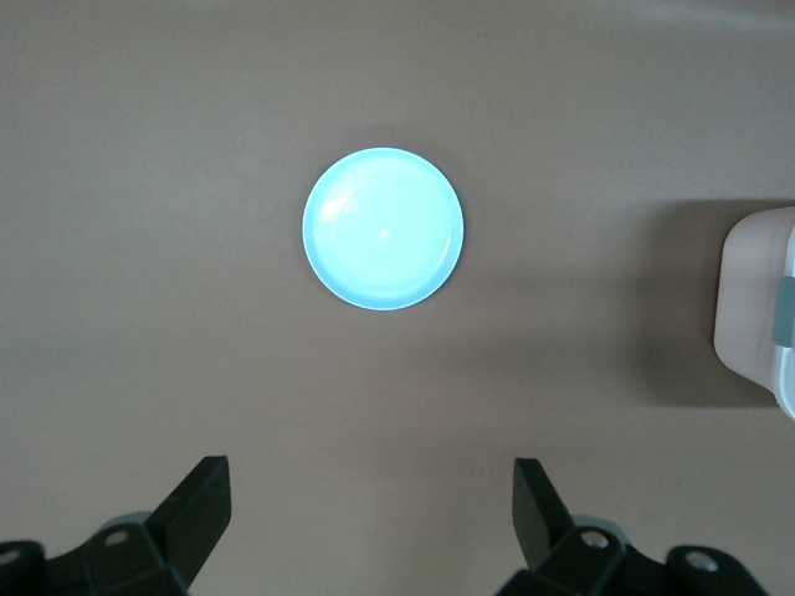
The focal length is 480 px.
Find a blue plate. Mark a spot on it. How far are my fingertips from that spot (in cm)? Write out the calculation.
Where the fingertips would meet: pixel (371, 485), depth ≈ 16.4 cm
Blue plate: pixel (381, 214), depth ≈ 56.3 cm
Forward = object depth - fingertip depth = 56.3 - 16.4 = 39.9 cm
Right of the fingertips ≈ -1.2 cm
Down from the fingertips ≈ -16.6 cm
Total distance = sqrt(forward^2 + right^2 + down^2) = sqrt(39.9^2 + (-1.2)^2 + (-16.6)^2) = 43.2 cm
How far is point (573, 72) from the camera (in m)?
0.548
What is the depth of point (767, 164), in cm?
56.5
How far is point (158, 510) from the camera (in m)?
0.118
